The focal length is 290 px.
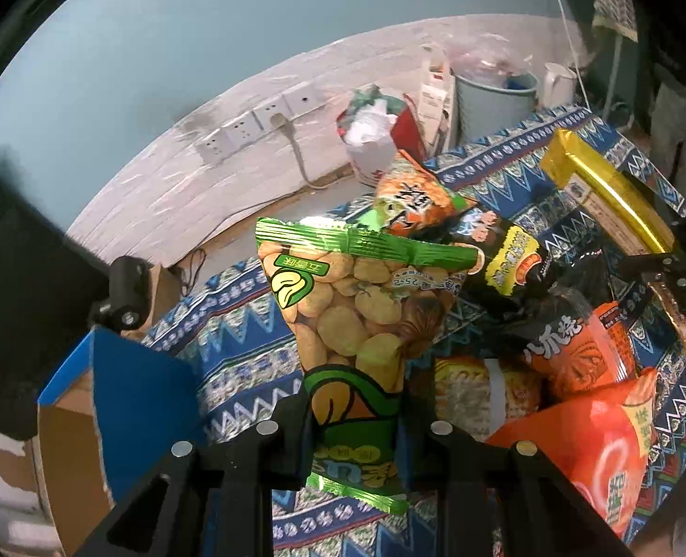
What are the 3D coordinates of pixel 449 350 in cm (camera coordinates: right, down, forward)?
(8.0, 5.4, 20.1)

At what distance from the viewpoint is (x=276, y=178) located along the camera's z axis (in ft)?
2.60

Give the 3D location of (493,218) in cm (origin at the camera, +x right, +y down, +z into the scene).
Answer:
(12.1, -5.0, 20.6)

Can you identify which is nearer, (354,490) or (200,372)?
(354,490)

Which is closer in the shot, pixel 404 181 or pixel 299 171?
pixel 404 181

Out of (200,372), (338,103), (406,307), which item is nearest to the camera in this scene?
(406,307)

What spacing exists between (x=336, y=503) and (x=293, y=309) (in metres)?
0.16

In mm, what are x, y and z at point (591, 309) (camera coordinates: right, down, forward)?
(136, 14, 112)

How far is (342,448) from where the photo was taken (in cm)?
8.4

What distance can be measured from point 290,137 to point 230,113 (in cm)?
18.1

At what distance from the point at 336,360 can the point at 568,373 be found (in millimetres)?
124

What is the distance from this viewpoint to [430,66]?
1.910ft

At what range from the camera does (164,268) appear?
2.685 feet

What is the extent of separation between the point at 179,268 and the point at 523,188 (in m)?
0.98

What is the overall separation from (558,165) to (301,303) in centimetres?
19.6

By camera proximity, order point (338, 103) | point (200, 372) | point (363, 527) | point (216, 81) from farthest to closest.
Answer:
point (338, 103) > point (216, 81) > point (200, 372) > point (363, 527)

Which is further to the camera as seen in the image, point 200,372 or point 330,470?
point 200,372

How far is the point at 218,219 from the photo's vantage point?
0.82 m

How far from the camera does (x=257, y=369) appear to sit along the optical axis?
0.22 meters

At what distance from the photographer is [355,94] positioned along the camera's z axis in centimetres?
58.4

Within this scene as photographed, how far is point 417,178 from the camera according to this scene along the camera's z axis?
202 mm

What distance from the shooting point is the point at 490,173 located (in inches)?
9.89

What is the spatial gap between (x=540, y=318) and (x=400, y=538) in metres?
0.17
